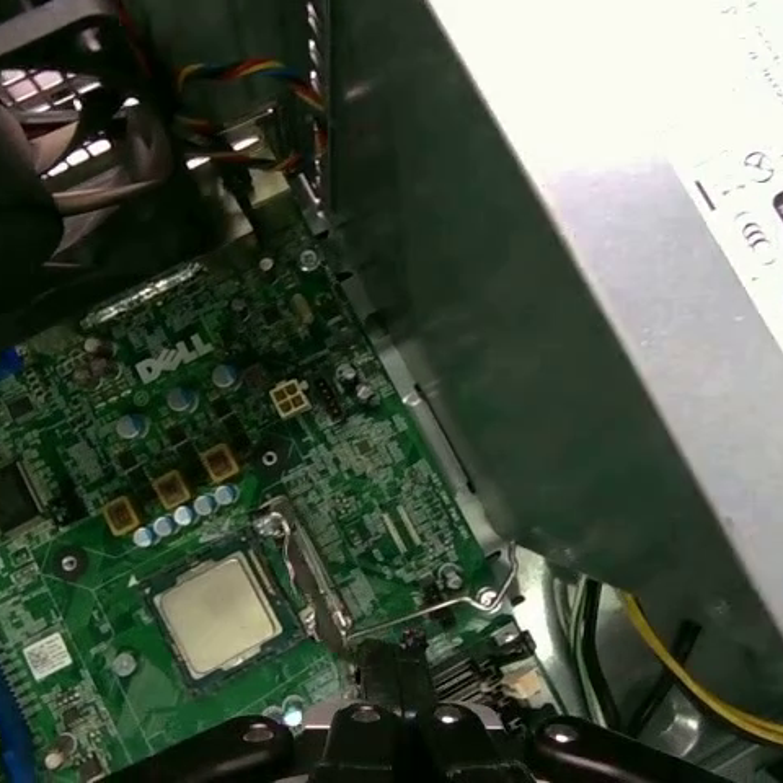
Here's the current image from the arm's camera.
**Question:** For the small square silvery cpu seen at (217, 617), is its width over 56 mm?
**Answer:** No

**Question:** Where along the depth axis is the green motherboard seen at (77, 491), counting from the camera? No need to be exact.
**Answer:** About 22 cm

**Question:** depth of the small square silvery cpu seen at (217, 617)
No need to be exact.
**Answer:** About 21 cm

